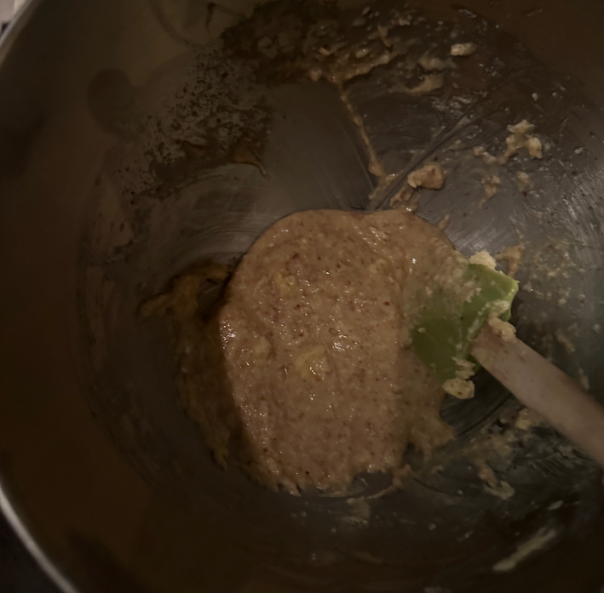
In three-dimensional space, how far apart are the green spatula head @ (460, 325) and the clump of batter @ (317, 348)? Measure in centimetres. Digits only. 6.8
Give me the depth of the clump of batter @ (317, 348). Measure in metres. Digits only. 0.297
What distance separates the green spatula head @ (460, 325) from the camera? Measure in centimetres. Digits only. 27.4
